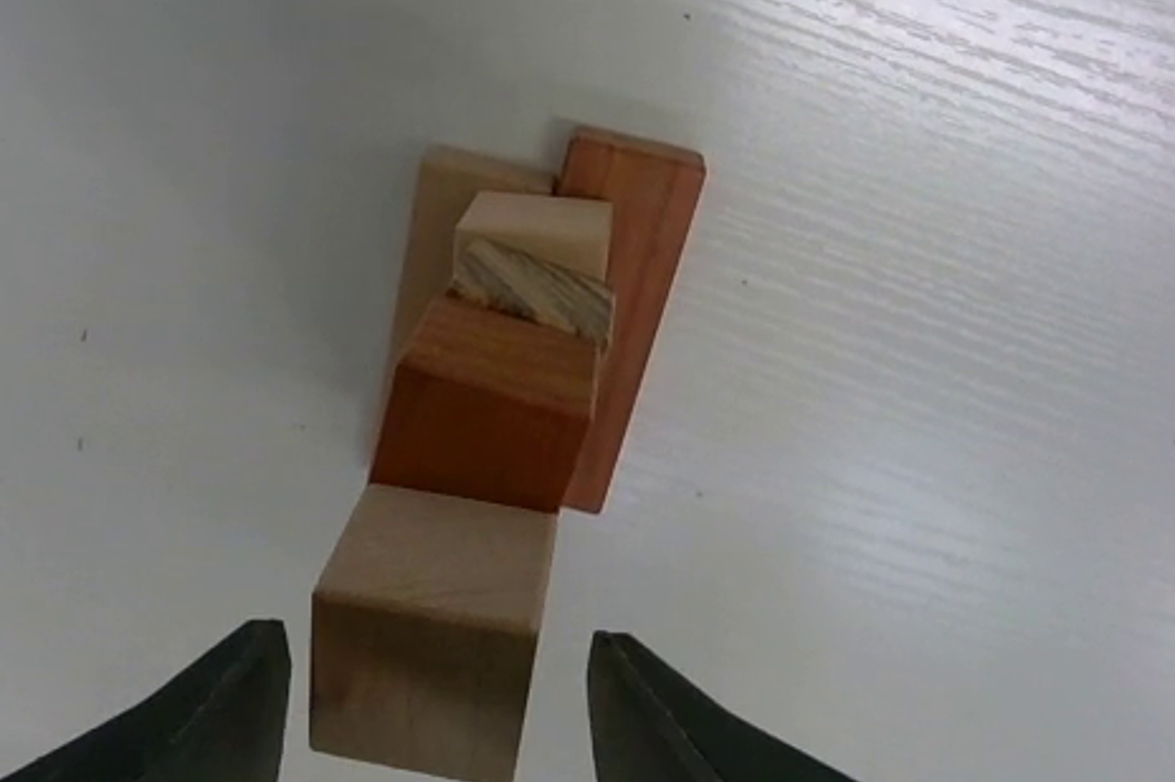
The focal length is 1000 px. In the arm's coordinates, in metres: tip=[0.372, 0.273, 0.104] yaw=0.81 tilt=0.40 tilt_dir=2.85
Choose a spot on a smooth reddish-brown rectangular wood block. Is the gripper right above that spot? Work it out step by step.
Smooth reddish-brown rectangular wood block: pixel (647, 180)
Where the gripper would land: (430, 642)
Offset right in the picture ≈ 0.026 m
Offset up in the picture ≈ 0.048 m
Picture right, in the arm's axes = (cos(yaw), sin(yaw)) = (cos(0.81), sin(0.81)) = (0.689, 0.724)
Picture up, in the arm's axes = (-sin(yaw), cos(yaw)) = (-0.724, 0.689)
Move = offset right × picture right + offset up × picture up = 0.026 × (0.689, 0.724) + 0.048 × (-0.724, 0.689) = (-0.017, 0.052) m
Goal = tip + move = (0.372, 0.273) + (-0.017, 0.052) = (0.355, 0.325) m
Length of the move = √((-0.017)² + 0.052²) = 0.055 m
Lined up (within 0.02 m)? 0.055 ≥ 0.02, so no
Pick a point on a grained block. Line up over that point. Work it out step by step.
Grained block: pixel (426, 601)
Where the gripper would land: (430, 642)
Offset right in the picture ≈ 0.003 m
Offset up in the picture ≈ 0.016 m
Picture right, in the arm's axes = (cos(yaw), sin(yaw)) = (cos(0.81), sin(0.81)) = (0.689, 0.724)
Picture up, in the arm's axes = (-sin(yaw), cos(yaw)) = (-0.724, 0.689)
Move = offset right × picture right + offset up × picture up = 0.003 × (0.689, 0.724) + 0.016 × (-0.724, 0.689) = (-0.010, 0.013) m
Goal = tip + move = (0.372, 0.273) + (-0.010, 0.013) = (0.362, 0.286) m
Length of the move = √((-0.010)² + 0.013²) = 0.016 m
Lined up before the move (within 0.02 m)? 0.016 < 0.02, so yes
